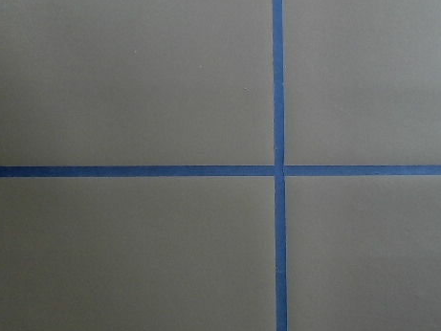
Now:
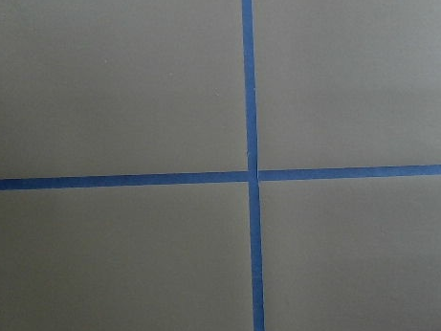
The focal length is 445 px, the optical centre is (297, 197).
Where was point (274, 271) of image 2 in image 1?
[297, 266]
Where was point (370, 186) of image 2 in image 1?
[396, 184]
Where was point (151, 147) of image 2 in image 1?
[179, 139]
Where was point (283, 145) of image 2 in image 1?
[310, 141]
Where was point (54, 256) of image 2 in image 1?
[79, 245]
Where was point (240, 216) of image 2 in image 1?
[265, 210]
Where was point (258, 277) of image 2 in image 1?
[282, 272]
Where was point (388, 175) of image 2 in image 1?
[414, 174]
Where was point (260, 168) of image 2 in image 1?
[287, 163]
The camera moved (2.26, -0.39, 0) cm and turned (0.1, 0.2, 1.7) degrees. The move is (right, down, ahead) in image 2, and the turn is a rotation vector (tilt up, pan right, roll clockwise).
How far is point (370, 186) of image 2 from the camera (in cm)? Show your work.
Match in image 1: (396, 184)
Lens distortion: small
Without the rotation = (396, 184) rotated by (-0.1, -0.2, -1.7) degrees = (394, 182)
Shift in x = 394 - 370 = 24 px
Pixels from centre = 394 - 297 = 97 px
Depth = (focal length * move right - pixels from centre * move ahead) / shift = (445 * 2.26 - 97 * 0) / 24 = (1005.7 - 0) / 24 = 1005.7 / 24 = 41.9 cm
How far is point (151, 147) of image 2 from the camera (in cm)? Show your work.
Match in image 1: (179, 139)
Lens distortion: small
Without the rotation = (179, 139) rotated by (-0.1, -0.2, -1.7) degrees = (176, 143)
Shift in x = 176 - 151 = 25 px
Pixels from centre = 176 - 297 = -121 px
Depth = (focal length * move right - pixels from centre * move ahead) / shift = (445 * 2.26 - (-121) * 0) / 25 = (1005.7 - 0) / 25 = 1005.7 / 25 = 40.2 cm
